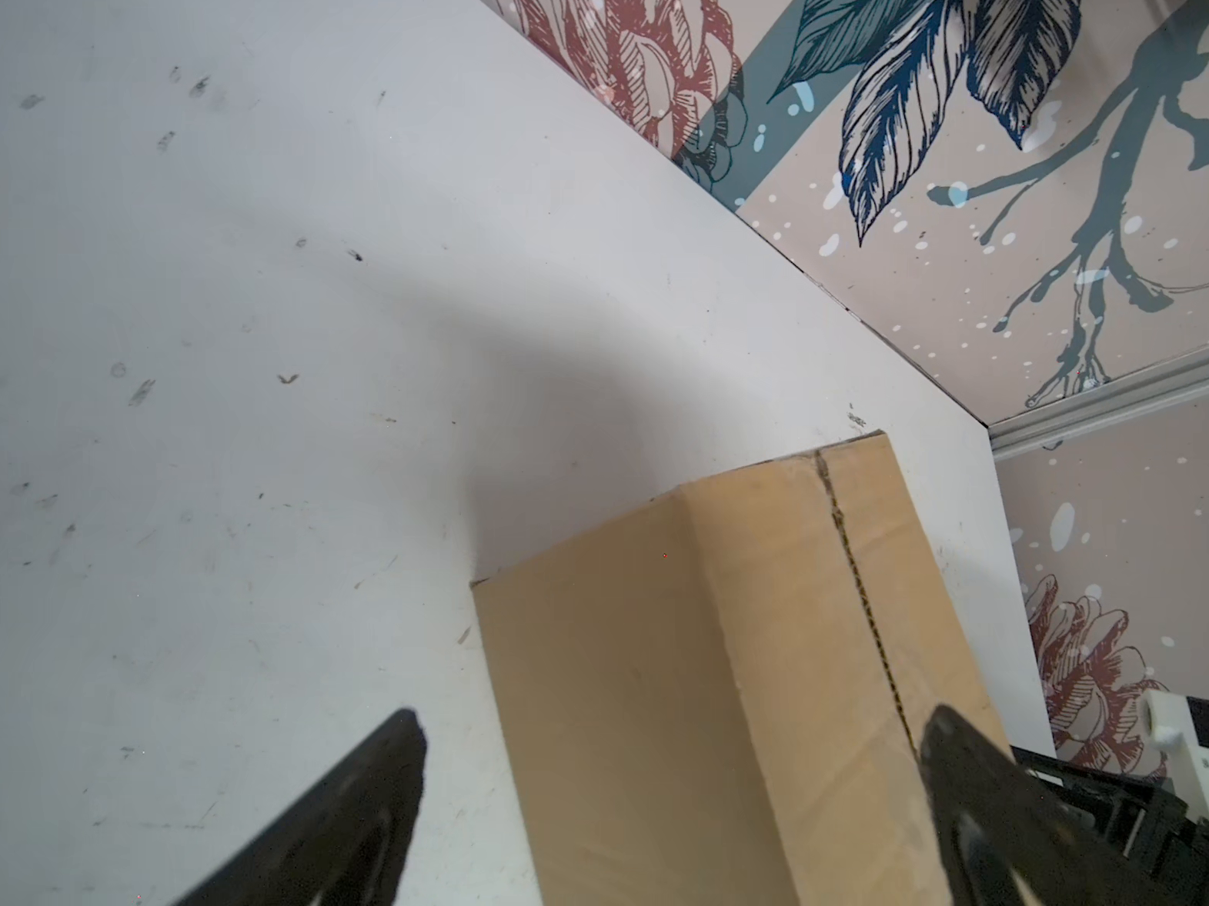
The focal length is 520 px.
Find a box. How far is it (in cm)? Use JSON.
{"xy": [727, 651], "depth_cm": 13.4}
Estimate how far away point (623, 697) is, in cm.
16.7
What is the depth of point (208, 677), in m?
0.190
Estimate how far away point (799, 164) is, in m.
0.530
